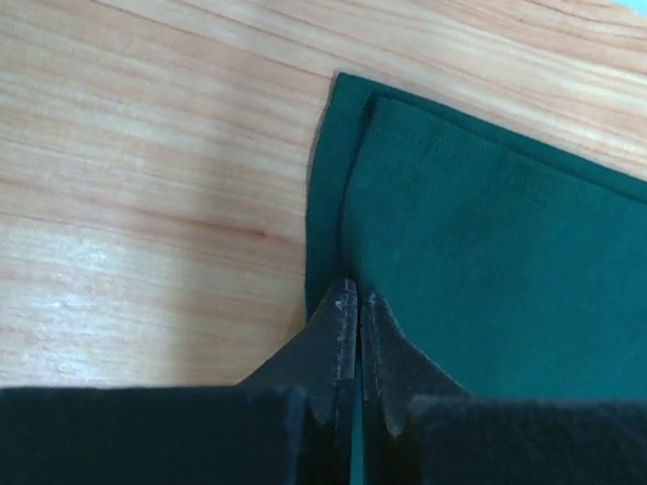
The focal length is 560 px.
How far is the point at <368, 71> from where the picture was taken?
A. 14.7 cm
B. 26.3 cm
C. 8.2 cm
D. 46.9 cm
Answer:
A
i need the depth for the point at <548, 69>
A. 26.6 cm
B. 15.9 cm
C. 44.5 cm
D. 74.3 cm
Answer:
B
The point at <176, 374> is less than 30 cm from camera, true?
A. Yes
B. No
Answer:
A
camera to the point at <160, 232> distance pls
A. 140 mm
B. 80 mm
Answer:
A
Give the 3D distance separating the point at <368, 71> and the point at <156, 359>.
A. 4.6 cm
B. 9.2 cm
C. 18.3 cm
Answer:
B
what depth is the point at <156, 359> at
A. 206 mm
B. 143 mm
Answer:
B
